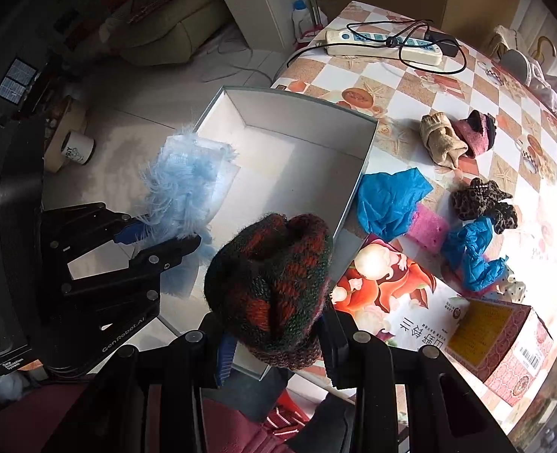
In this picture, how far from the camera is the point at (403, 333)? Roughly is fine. Approximately 196 millimeters.
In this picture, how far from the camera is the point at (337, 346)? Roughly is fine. Approximately 74 millimeters.
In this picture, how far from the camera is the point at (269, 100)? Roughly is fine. Approximately 264 millimeters.
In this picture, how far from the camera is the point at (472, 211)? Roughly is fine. Approximately 222 millimeters.
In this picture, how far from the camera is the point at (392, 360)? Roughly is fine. Approximately 68 millimeters.
